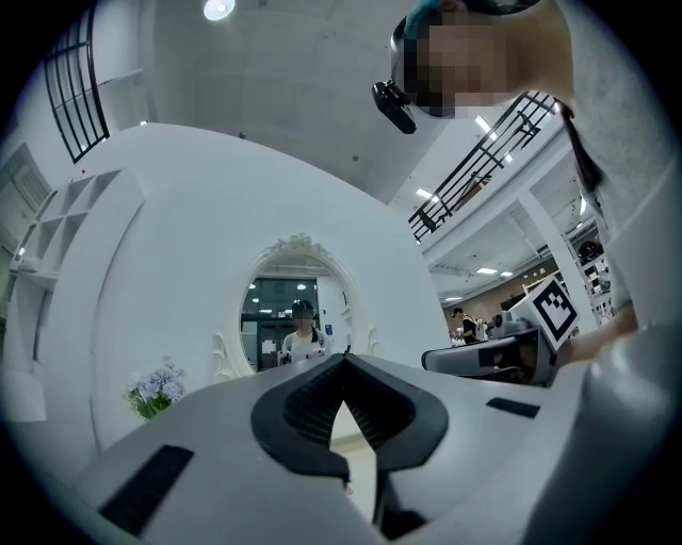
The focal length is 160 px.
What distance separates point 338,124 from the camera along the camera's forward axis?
2843mm

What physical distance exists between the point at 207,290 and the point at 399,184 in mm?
5073

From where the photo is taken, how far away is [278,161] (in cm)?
102.1

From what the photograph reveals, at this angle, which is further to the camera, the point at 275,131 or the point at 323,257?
the point at 275,131

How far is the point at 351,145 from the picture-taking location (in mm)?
3296

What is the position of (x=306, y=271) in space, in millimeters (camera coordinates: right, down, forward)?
(-156, -5, 719)

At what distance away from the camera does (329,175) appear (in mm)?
1162

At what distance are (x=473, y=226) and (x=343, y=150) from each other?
336.9 centimetres

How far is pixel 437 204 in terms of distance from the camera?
3.212 meters

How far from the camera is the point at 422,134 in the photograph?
2909mm

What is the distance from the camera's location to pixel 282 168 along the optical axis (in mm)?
993

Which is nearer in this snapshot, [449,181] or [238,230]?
[238,230]

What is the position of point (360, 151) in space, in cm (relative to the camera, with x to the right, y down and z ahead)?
(49.9, -304.3, 343.4)

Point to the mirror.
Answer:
(287,318)

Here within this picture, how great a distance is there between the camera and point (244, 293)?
559mm

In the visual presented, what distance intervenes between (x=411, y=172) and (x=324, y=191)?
4144 mm

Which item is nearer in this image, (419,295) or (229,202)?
(229,202)

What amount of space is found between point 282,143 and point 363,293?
4.226m
